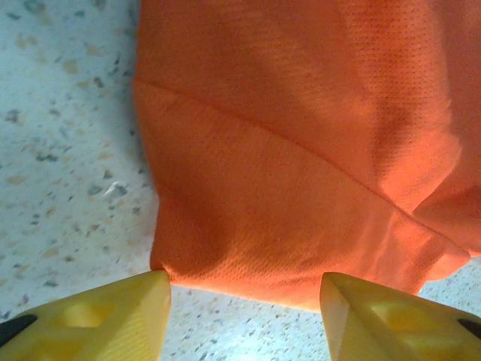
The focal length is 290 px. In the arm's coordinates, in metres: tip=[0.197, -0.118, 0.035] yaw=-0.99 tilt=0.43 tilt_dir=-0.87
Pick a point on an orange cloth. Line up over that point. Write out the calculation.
Orange cloth: at (311, 127)
Where the gripper would land: (244, 287)
Gap right in the picture ≈ 0.026 m
Gap up in the picture ≈ 0.047 m
Picture right, in the arm's axes = (cos(yaw), sin(yaw)) = (cos(-0.99), sin(-0.99)) = (0.549, -0.836)
Picture up, in the arm's axes = (-sin(yaw), cos(yaw)) = (0.836, 0.549)
Move = gap right · picture right + gap up · picture up = 0.026 · (0.549, -0.836) + 0.047 · (0.836, 0.549) = (0.054, 0.004) m
Target = tip + move = (0.197, -0.118) + (0.054, 0.004) = (0.251, -0.114) m
Distance to move = √(0.054² + 0.004²) = 0.054 m
Lined up before the move (within 0.02 m)? 0.054 ≥ 0.02, so no
